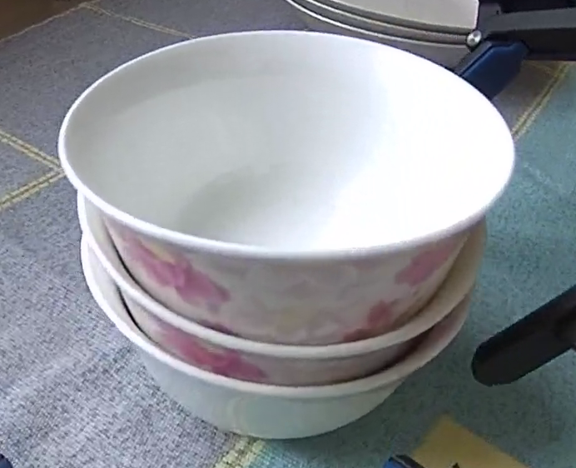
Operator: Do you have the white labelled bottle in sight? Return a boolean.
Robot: false
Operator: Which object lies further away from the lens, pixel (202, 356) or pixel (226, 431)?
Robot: pixel (226, 431)
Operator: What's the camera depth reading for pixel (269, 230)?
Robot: around 0.196 m
